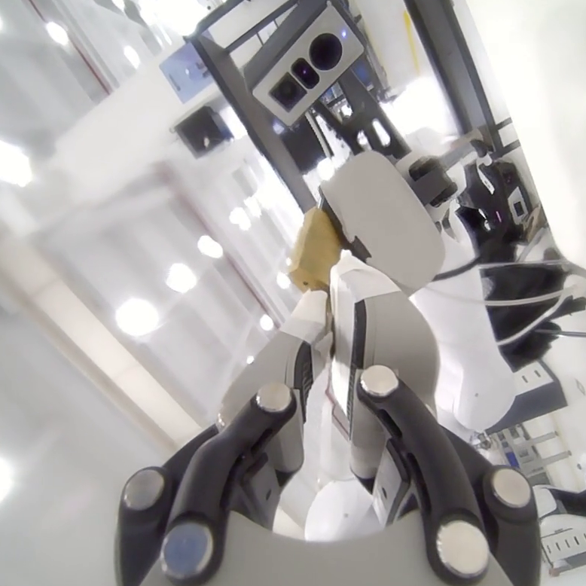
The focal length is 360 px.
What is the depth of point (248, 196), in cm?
542.9
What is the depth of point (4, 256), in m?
3.11
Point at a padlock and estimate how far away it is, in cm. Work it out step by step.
Pixel: (313, 251)
Endpoints: (301, 291), (329, 216)
Size in pixels = sqrt((329 - 301)^2 + (291 - 216)^2) = 80 px
True size ≈ 3.2 cm
Distance from the camera = focal length * true size / size in pixels = 360 * 3.2 / 80 = 14.4 cm
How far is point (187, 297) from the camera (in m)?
4.72
